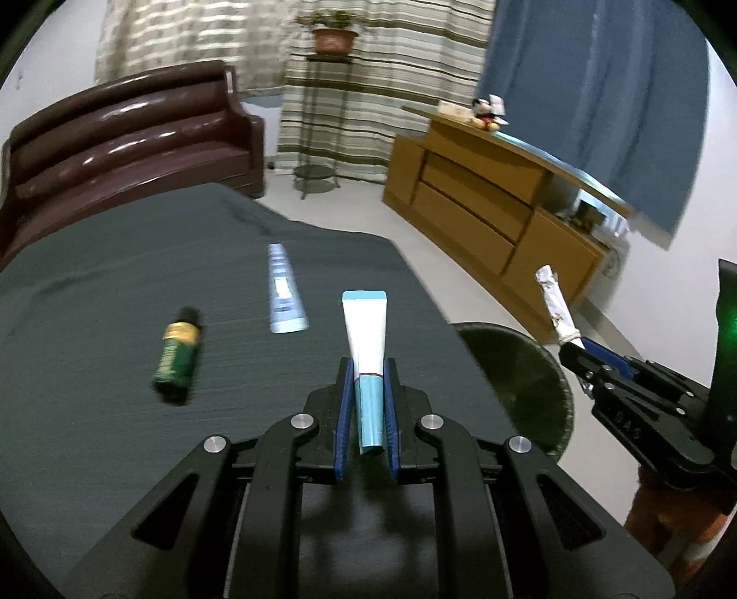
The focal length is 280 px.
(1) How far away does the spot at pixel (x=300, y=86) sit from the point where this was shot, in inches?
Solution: 63.3 inches.
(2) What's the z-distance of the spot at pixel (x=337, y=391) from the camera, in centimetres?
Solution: 9.6 centimetres.
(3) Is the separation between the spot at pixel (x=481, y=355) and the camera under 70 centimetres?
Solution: Yes.
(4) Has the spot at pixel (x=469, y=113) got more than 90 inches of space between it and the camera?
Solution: No.
